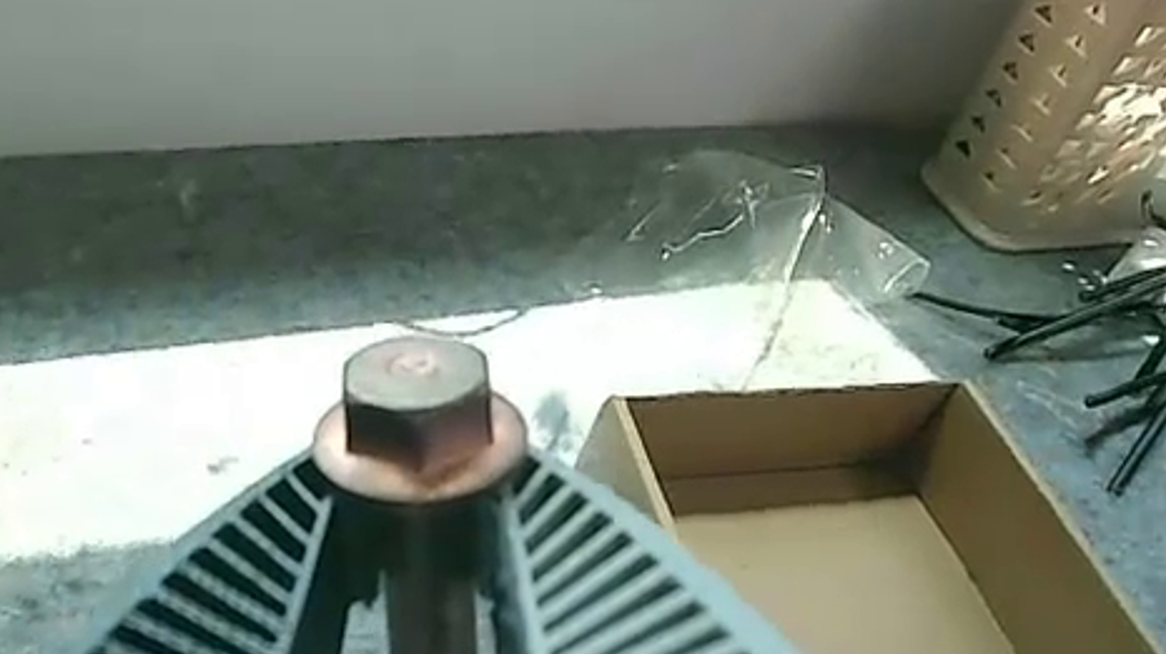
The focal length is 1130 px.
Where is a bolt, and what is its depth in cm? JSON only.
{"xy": [417, 397], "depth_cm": 11.0}
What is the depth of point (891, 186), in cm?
62.7
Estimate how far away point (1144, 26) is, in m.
0.526
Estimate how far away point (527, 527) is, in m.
0.106
